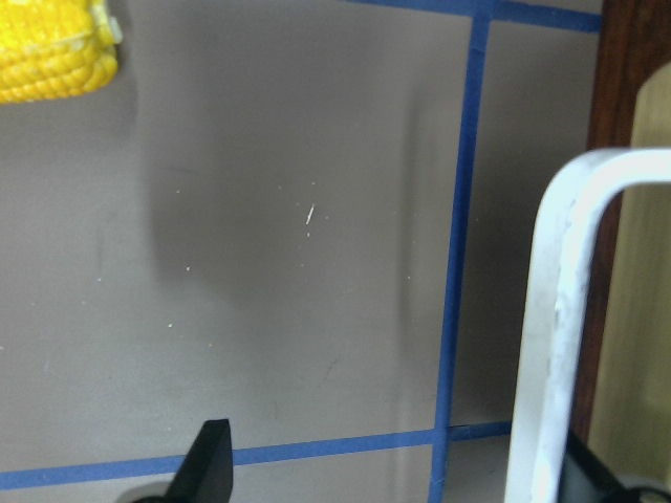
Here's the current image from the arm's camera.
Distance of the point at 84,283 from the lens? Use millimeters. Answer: 227 millimeters
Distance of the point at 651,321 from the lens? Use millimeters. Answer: 185 millimeters
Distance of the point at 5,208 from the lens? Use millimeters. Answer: 212 millimeters
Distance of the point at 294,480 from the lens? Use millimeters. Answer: 277 millimeters
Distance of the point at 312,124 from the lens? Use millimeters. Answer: 236 millimeters
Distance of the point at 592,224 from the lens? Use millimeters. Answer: 135 millimeters
